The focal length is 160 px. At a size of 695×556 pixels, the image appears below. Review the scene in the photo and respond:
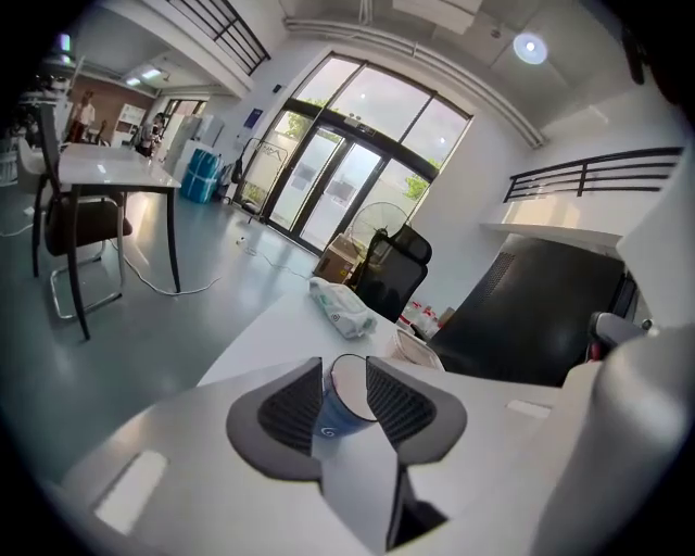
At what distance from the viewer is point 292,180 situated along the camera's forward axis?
2917 millimetres

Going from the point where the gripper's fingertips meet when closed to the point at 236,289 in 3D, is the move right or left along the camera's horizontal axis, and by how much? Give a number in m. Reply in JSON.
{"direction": "left", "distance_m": 0.985}

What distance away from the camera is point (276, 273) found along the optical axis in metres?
1.891

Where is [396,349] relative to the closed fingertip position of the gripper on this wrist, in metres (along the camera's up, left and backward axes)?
(-0.109, -0.107, -0.240)

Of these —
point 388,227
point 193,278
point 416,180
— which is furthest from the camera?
point 416,180

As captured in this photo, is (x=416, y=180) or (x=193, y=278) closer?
(x=193, y=278)

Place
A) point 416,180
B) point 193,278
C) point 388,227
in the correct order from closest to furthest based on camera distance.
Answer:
1. point 193,278
2. point 388,227
3. point 416,180

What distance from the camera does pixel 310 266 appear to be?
2.639m

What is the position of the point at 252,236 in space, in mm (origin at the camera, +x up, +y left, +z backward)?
(672, 1499, -2369)

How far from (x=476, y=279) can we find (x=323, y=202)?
3.404 metres

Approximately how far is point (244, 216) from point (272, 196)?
0.697 metres

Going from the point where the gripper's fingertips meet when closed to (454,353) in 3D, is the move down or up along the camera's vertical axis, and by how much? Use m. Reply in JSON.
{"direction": "down", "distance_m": 0.163}

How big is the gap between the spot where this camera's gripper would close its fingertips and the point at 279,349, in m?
0.211

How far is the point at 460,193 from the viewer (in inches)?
95.36

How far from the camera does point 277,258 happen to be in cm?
222.7

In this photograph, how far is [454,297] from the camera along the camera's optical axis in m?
2.961

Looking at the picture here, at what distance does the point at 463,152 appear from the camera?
7.181 ft

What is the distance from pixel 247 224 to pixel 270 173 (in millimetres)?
1251

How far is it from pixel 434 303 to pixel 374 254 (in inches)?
105.37

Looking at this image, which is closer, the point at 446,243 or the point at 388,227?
the point at 388,227

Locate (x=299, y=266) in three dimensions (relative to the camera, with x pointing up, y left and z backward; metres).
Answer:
(0.176, 0.714, -2.413)

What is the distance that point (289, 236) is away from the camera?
3.224 metres

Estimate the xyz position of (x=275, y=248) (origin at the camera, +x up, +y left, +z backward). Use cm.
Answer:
(48.2, 113.8, -248.0)

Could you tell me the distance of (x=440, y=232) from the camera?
267.8cm

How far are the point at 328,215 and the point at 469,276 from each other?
9.934ft

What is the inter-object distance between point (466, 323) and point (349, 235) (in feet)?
8.869

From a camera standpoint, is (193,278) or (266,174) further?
(266,174)
